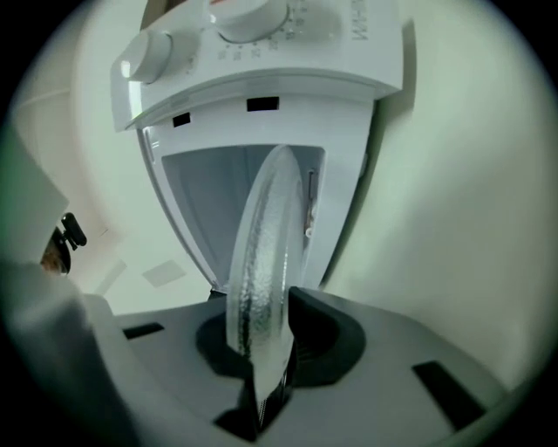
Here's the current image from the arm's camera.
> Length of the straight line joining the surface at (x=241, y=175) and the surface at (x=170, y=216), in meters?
~0.203 meters
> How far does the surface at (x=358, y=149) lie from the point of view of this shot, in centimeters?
~8.0 centimeters
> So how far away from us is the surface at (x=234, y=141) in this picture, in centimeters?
~9.2 centimeters
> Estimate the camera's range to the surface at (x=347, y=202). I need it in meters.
~0.107 meters
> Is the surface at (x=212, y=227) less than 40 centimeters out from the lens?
yes
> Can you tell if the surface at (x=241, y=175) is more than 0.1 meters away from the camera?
yes
